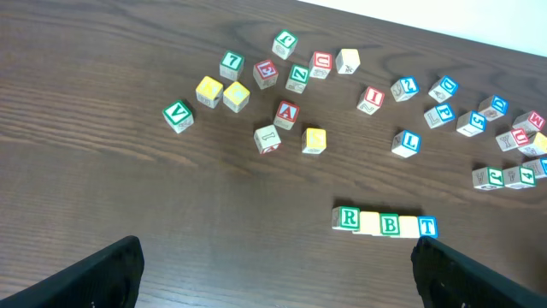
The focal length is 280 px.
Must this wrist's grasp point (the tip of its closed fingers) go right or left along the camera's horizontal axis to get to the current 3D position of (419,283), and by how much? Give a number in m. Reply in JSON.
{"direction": "right", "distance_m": 0.048}

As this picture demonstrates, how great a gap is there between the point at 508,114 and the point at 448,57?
0.523ft

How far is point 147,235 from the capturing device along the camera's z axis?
0.365m

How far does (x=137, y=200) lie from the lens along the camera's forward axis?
14.79 inches

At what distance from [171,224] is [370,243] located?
0.288 metres

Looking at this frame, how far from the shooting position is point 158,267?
35.7 centimetres

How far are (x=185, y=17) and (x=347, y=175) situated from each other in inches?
14.98

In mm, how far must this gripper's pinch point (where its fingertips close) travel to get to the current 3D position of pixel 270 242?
308

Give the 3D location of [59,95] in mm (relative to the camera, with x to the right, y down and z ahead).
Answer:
(-314, -86, 399)

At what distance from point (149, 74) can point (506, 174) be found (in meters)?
0.625

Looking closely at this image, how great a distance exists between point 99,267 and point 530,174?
0.615m

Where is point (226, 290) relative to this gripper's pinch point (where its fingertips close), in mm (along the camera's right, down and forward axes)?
(-63, 144, 267)

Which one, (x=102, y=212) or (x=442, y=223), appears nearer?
(x=102, y=212)

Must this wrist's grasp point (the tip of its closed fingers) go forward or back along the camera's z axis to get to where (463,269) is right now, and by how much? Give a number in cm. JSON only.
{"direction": "back", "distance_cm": 2.5}

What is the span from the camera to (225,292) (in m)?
0.361

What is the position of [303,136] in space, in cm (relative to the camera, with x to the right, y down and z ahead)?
(4.3, -2.8, 42.8)

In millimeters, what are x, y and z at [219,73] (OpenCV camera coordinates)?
(-92, -133, 453)

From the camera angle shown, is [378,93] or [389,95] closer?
[378,93]

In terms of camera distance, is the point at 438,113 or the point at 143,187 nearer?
the point at 143,187

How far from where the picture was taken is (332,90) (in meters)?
0.480

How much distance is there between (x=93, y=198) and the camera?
36.7 centimetres

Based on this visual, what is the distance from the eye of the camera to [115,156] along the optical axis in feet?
1.271

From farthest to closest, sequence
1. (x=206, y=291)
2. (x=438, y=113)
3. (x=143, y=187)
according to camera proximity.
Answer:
(x=438, y=113), (x=143, y=187), (x=206, y=291)

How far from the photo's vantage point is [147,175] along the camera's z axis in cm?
38.7

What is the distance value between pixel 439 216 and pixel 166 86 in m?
0.481

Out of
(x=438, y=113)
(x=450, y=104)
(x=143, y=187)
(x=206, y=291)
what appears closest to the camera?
(x=206, y=291)

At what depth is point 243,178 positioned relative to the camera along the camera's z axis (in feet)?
1.343
